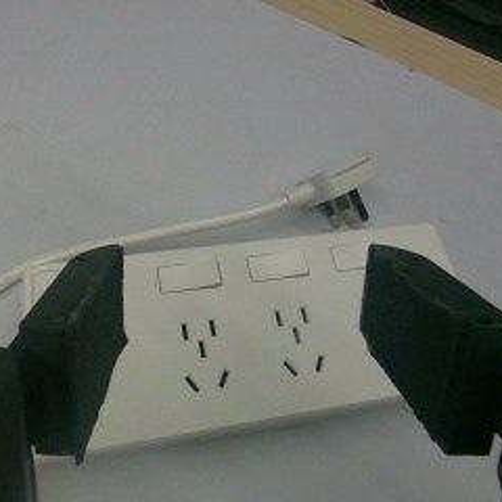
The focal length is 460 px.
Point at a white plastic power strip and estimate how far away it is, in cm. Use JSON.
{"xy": [243, 360], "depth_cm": 19.9}
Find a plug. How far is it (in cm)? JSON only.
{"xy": [327, 193], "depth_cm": 24.2}
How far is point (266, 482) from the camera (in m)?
0.200
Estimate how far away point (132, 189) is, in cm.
26.9
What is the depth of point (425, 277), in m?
0.086
